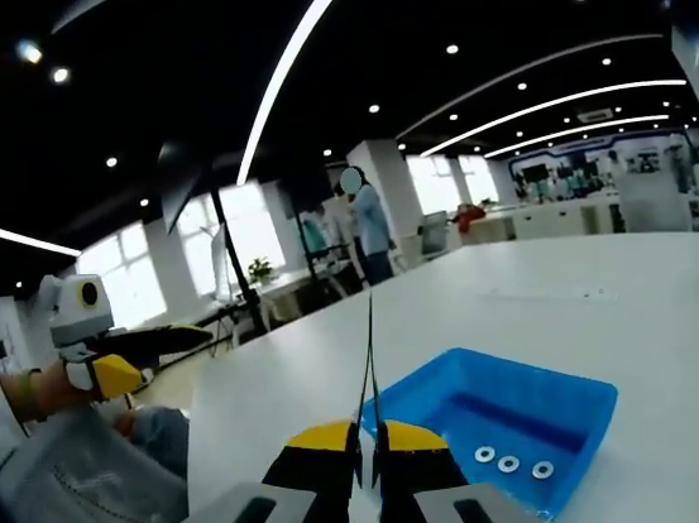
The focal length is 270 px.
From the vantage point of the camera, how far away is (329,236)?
1878mm

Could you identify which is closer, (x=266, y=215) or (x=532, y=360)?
(x=532, y=360)

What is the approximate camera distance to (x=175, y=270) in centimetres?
381.3

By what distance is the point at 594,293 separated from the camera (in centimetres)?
30.1

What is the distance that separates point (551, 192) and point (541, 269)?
522.9 cm

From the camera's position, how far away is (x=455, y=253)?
41.51 inches

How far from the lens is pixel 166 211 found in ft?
3.03

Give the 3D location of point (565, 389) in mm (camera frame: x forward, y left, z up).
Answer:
(125, -152, -85)

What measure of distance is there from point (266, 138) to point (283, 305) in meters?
2.33

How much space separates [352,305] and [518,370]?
60.4 cm

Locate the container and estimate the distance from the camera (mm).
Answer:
[577,404], 114 mm

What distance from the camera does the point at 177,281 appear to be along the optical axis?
3.82m

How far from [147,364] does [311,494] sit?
253 millimetres

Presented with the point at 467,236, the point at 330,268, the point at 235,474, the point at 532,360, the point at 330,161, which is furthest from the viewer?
the point at 330,161

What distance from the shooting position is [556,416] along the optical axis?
12.8 cm

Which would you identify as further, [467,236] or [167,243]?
[167,243]

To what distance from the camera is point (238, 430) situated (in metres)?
0.28

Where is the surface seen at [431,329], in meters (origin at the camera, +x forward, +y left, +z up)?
(0.422, -0.138, -0.112)
